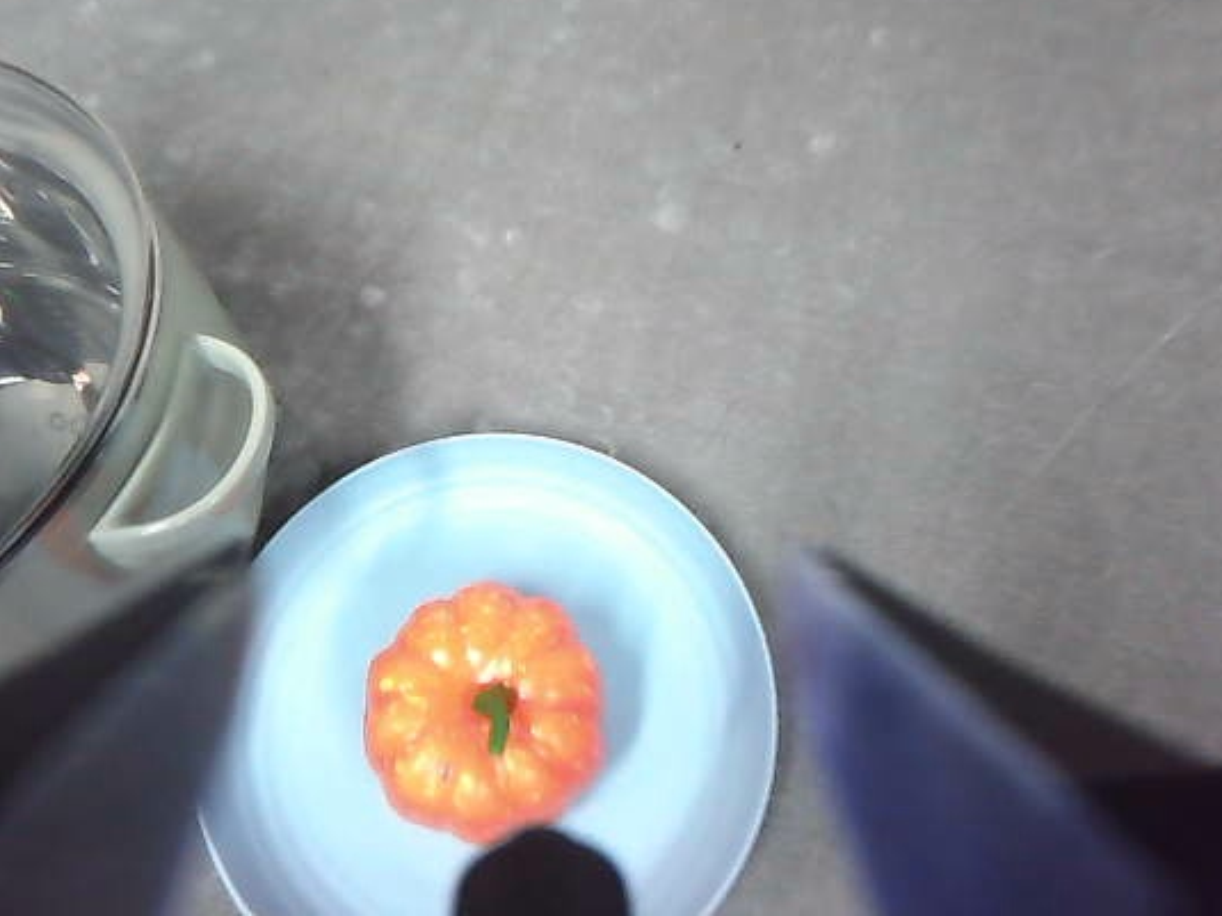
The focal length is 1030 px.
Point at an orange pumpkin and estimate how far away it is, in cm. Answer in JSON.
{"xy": [485, 704], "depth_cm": 31.3}
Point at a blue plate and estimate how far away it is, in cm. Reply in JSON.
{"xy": [549, 517], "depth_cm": 40.2}
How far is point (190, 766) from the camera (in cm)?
10.5
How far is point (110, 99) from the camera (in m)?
0.55
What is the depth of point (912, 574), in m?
0.39
